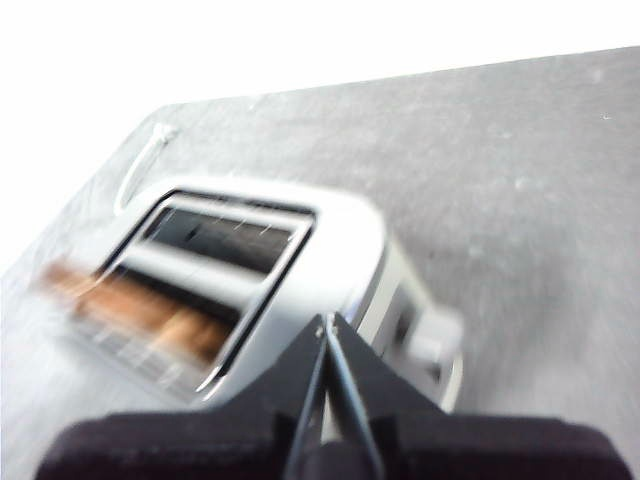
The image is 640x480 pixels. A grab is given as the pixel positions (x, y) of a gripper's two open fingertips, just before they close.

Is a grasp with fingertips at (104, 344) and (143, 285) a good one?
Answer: Yes

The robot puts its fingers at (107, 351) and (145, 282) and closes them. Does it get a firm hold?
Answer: Yes

